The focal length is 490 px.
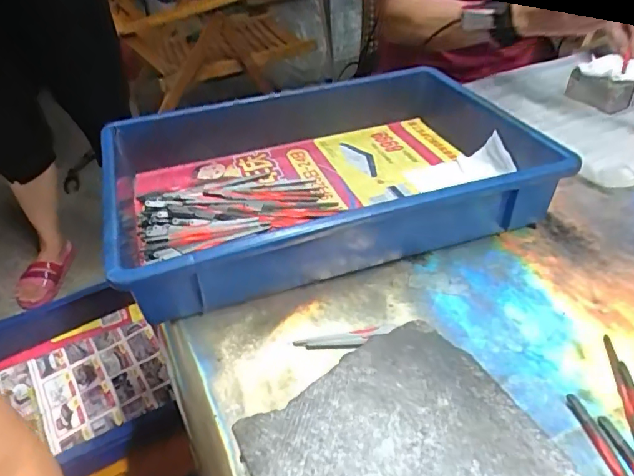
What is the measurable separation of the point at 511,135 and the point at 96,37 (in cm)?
104.6

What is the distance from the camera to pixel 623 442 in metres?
0.32

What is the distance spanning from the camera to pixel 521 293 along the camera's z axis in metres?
0.43

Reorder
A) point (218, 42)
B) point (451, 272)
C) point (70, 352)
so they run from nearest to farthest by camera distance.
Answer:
1. point (451, 272)
2. point (70, 352)
3. point (218, 42)

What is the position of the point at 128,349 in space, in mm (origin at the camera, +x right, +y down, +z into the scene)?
(-300, 177, 764)

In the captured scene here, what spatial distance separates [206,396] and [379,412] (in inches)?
5.93

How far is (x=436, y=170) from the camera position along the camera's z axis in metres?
0.59

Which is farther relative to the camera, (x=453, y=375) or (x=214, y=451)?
(x=214, y=451)

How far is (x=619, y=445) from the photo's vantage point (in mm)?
322

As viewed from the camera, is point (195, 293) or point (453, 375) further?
point (195, 293)

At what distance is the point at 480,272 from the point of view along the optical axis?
452 mm

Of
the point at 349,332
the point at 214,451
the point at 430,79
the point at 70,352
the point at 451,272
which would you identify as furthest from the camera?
the point at 70,352

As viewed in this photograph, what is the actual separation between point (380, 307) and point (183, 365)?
177 mm

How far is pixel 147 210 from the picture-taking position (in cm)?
50.3

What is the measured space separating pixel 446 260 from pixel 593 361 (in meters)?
0.15

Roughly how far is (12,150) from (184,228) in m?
0.99

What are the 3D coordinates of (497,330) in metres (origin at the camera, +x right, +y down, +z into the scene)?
(0.145, 0.074, 0.404)

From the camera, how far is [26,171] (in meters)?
1.22

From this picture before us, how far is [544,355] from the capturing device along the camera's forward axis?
0.38m

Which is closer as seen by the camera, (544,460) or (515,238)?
(544,460)

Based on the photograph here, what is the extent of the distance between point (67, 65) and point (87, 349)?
76.2 cm

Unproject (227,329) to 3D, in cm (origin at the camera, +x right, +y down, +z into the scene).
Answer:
(-7.6, 7.8, 41.3)

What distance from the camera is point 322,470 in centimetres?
25.9
